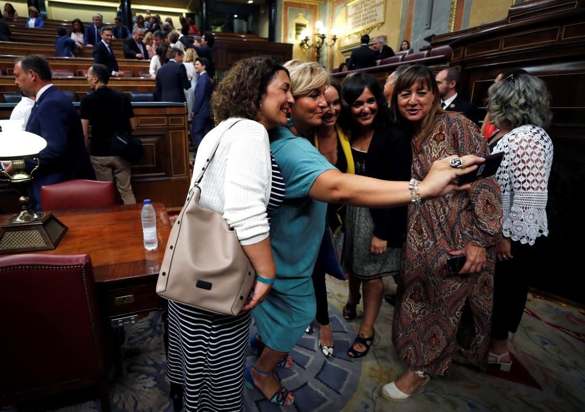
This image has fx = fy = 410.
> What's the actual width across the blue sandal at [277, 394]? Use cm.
roughly 10 cm
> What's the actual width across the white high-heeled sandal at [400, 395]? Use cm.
roughly 10 cm
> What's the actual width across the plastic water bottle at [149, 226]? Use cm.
roughly 5 cm
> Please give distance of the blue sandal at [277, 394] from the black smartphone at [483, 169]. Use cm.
Best guess: 123 cm.
